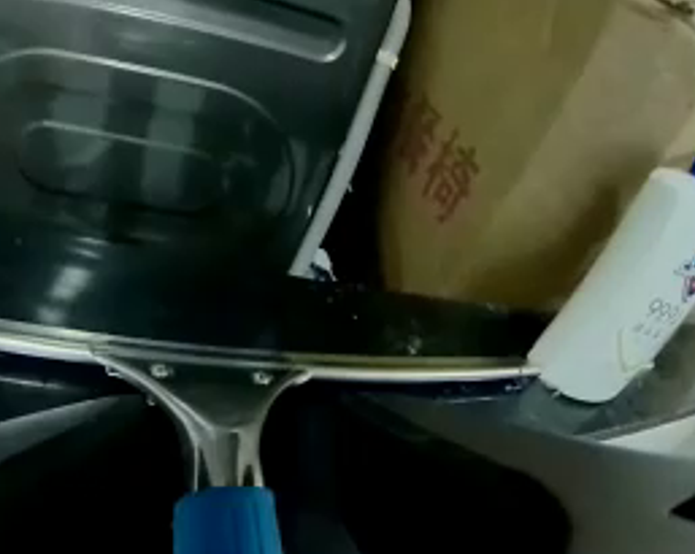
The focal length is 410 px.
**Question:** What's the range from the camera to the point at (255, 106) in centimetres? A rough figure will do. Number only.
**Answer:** 42

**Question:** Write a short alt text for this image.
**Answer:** A blue-handled metal tool beside a dark panel, a cardboard box and a white bottle.

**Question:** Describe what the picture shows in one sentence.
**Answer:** A tool with a blue handle and a wide metal head is held against a dark surface, with a dark ridged panel, a brown cardboard box with red characters and a white bottle nearby.

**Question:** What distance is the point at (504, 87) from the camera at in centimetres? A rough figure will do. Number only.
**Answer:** 37

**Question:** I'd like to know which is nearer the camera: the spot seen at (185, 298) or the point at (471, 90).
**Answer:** spot seen at (185, 298)

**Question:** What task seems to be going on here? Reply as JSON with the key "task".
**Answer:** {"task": "using a blue-handled tool with a wide metal head, possibly to wipe or clean a dark surface"}

